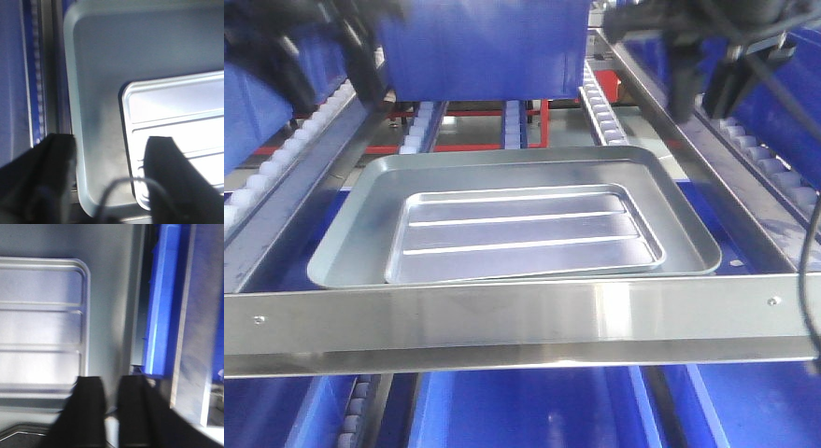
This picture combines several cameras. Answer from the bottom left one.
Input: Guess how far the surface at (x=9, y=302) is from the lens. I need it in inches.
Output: 8.9in
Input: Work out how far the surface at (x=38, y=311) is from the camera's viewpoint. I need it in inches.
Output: 9.1in
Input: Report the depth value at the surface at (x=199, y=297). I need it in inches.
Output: 8.3in
